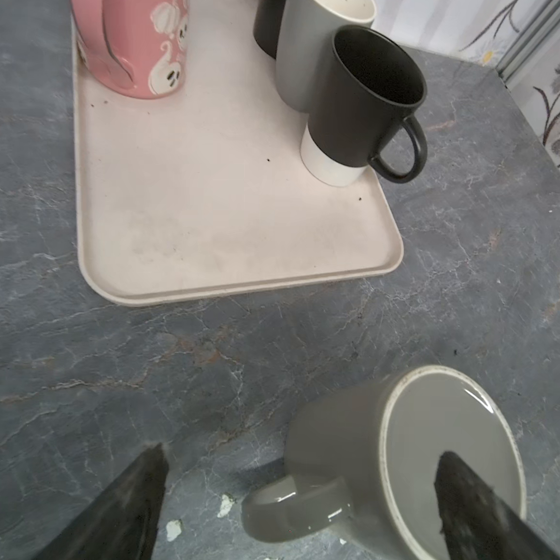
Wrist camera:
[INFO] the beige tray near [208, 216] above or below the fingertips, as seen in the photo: Above.
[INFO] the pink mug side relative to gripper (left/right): Left.
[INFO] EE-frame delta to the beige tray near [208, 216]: Left 7 cm, up 1 cm and forward 20 cm.
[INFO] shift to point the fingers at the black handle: Right 9 cm and up 8 cm.
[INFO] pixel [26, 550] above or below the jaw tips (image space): Below.
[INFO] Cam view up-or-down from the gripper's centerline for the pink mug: Up.
